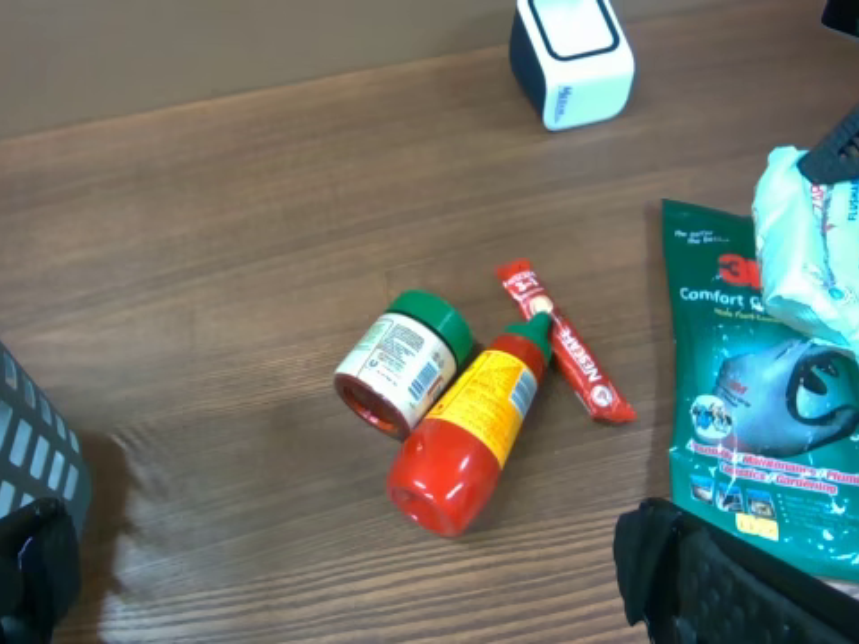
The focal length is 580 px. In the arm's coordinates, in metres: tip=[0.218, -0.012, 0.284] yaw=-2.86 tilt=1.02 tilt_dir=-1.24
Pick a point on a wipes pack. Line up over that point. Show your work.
Wipes pack: pixel (838, 231)
Going straight down, the gripper lands at: (390, 643)
Offset right in the image ≈ 0.232 m
Offset up in the image ≈ 0.173 m
Image right, in the arm's axes = (cos(yaw), sin(yaw)) = (cos(-2.86), sin(-2.86)) = (-0.961, -0.278)
Image up, in the arm's axes = (-sin(yaw), cos(yaw)) = (0.278, -0.961)
Move = offset right * image right + offset up * image up = 0.232 * (-0.961, -0.278) + 0.173 * (0.278, -0.961) = (-0.175, -0.231) m
New position = tip + move = (0.218, -0.012) + (-0.175, -0.231) = (0.043, -0.243) m
Length of the move = sqrt((-0.175)^2 + (-0.231)^2) = 0.290 m
Lined up already (within 0.02 m)? 0.290 >= 0.02, so no
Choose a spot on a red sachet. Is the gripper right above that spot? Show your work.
Red sachet: pixel (602, 401)
Going straight down, the gripper lands at: (390, 643)
Offset right in the image ≈ 0.152 m
Offset up in the image ≈ 0.150 m
Image right, in the arm's axes = (cos(yaw), sin(yaw)) = (cos(-2.86), sin(-2.86)) = (-0.961, -0.278)
Image up, in the arm's axes = (-sin(yaw), cos(yaw)) = (0.278, -0.961)
Move = offset right * image right + offset up * image up = 0.152 * (-0.961, -0.278) + 0.150 * (0.278, -0.961) = (-0.104, -0.186) m
New position = tip + move = (0.218, -0.012) + (-0.104, -0.186) = (0.114, -0.198) m
Length of the move = sqrt((-0.104)^2 + (-0.186)^2) = 0.213 m
Lined up (within 0.02 m)? 0.213 >= 0.02, so no
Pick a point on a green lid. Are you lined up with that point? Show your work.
Green lid: pixel (419, 305)
Going straight down, the gripper lands at: (390, 643)
Offset right in the image ≈ 0.025 m
Offset up in the image ≈ 0.199 m
Image right, in the arm's axes = (cos(yaw), sin(yaw)) = (cos(-2.86), sin(-2.86)) = (-0.961, -0.278)
Image up, in the arm's axes = (-sin(yaw), cos(yaw)) = (0.278, -0.961)
Move = offset right * image right + offset up * image up = 0.025 * (-0.961, -0.278) + 0.199 * (0.278, -0.961) = (0.031, -0.198) m
New position = tip + move = (0.218, -0.012) + (0.031, -0.198) = (0.249, -0.210) m
Length of the move = sqrt(0.031^2 + (-0.198)^2) = 0.200 m
Lined up (within 0.02 m)? 0.200 >= 0.02, so no
